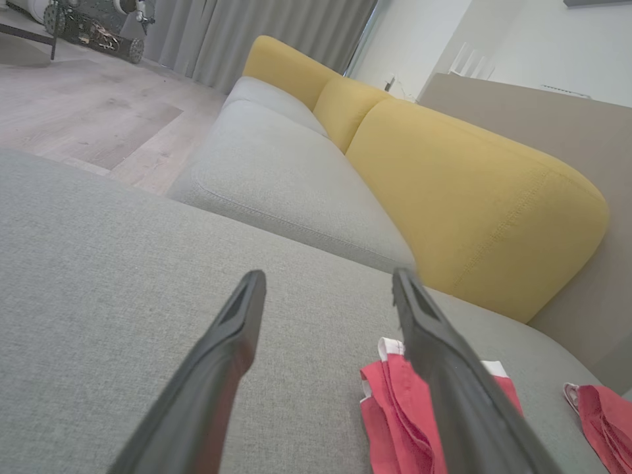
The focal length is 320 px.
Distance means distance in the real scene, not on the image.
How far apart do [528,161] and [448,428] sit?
773 mm

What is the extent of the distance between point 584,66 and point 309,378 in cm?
165.2

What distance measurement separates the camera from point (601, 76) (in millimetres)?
1149

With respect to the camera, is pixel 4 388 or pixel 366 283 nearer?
pixel 4 388

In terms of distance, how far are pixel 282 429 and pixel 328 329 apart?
0.117 meters

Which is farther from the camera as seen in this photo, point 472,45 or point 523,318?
point 472,45

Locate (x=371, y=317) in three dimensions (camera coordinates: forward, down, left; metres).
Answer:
(0.371, 0.094, -0.065)

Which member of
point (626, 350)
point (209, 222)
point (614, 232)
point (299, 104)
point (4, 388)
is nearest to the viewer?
point (4, 388)

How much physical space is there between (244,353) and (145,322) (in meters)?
0.196

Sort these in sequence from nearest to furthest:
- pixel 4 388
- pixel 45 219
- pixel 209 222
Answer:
pixel 4 388, pixel 45 219, pixel 209 222

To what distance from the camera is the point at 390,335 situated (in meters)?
0.354

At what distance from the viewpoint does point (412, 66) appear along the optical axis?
2039 mm

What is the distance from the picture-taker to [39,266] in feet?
0.802

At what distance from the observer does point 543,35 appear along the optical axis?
147.2 cm

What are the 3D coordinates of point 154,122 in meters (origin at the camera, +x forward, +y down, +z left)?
(1.773, -0.619, 0.870)

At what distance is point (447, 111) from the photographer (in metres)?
1.556

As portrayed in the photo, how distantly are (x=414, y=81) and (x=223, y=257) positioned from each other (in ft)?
6.534

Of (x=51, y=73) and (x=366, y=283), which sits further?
(x=51, y=73)

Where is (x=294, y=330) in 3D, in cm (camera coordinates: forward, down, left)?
(29.7, 8.7, 2.0)

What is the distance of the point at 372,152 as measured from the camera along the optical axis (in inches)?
53.54

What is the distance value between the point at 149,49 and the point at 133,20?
50.2 cm

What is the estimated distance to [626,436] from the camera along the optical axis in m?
0.336

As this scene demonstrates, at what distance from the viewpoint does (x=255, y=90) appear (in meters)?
1.982
